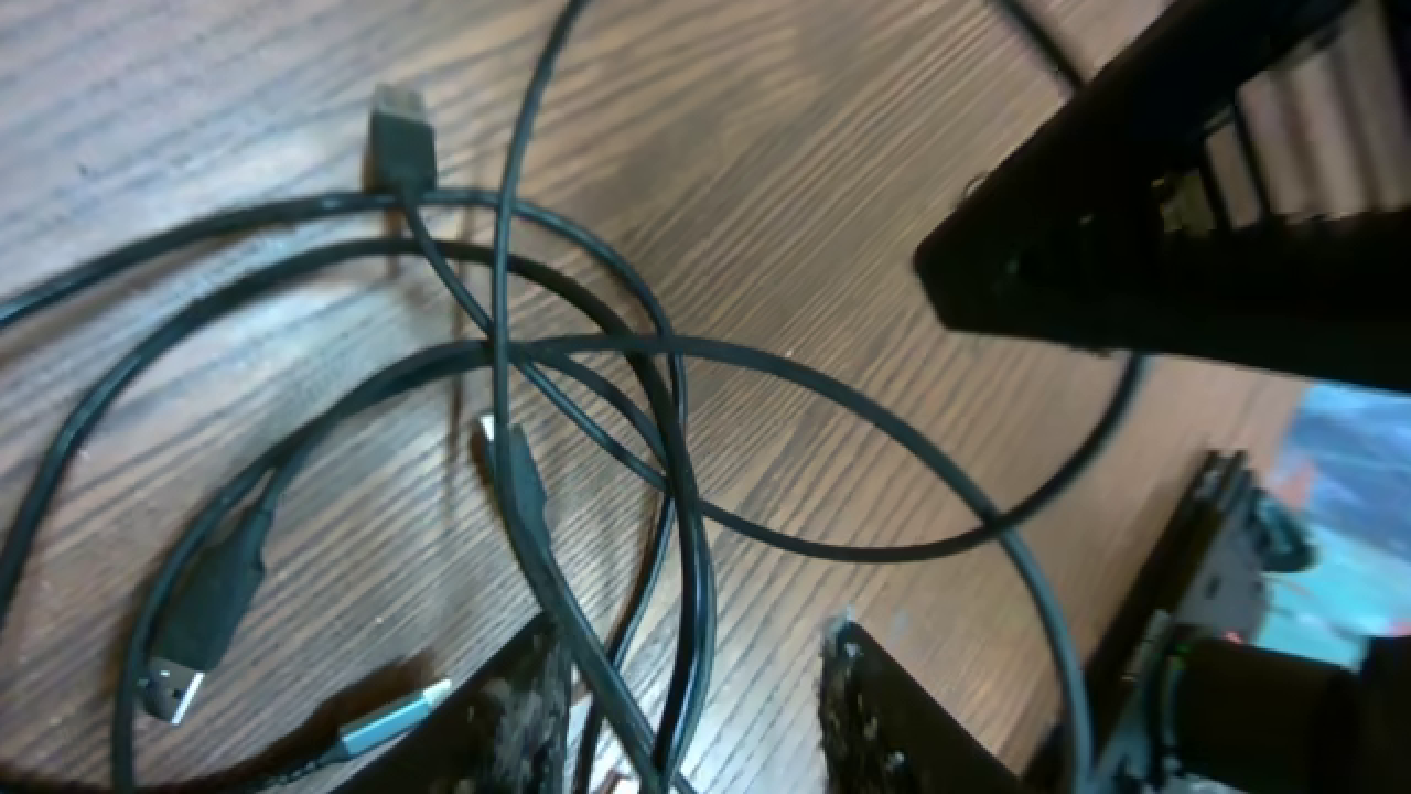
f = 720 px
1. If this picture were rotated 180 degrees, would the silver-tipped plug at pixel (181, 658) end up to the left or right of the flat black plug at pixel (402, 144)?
right
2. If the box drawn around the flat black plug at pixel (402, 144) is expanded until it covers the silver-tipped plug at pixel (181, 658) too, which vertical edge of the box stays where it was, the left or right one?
right
